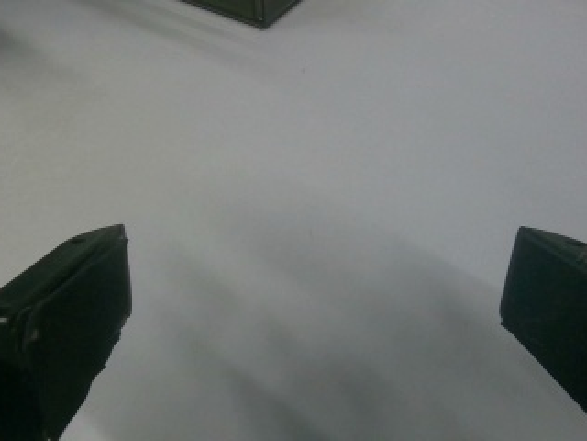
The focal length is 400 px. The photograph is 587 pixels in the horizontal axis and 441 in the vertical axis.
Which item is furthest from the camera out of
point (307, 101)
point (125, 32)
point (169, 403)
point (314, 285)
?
point (125, 32)

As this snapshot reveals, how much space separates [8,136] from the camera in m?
0.19

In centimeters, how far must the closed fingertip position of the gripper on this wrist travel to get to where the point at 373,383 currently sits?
5.3

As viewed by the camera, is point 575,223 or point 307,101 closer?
point 575,223

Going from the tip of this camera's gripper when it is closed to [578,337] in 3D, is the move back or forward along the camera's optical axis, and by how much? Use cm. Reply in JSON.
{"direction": "back", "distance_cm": 3.9}

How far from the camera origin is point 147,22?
0.25 metres

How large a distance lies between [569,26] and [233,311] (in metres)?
0.25

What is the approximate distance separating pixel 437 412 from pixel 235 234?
93 mm

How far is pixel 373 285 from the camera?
0.15m

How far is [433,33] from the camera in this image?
0.779ft

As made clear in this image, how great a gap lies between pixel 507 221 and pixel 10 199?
0.21m

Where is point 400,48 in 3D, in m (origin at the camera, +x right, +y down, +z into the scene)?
(0.061, -0.098, 0.230)

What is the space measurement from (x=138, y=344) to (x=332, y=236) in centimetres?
8.2

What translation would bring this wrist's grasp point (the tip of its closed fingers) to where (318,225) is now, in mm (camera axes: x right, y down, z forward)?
(6, -5, 50)

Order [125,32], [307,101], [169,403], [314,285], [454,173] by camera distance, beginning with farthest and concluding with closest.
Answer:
[125,32] > [307,101] > [454,173] > [314,285] > [169,403]

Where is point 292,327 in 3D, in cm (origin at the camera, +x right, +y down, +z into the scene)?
(-0.1, 3.7, 13.9)

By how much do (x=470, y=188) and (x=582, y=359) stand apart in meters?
0.11

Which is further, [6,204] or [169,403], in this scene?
[6,204]

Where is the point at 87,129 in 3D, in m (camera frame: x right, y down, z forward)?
(-0.104, -0.046, 0.194)

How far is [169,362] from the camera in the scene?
13.2cm

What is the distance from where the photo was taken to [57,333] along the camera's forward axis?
0.06m

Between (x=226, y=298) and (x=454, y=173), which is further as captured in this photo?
(x=454, y=173)

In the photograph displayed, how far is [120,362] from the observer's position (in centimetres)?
13.2

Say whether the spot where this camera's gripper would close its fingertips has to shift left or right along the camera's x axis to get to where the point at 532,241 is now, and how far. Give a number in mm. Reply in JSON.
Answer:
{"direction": "right", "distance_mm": 44}

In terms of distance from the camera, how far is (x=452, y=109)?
0.20 meters

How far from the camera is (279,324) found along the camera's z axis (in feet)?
0.46

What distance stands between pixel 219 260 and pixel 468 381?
0.10 meters
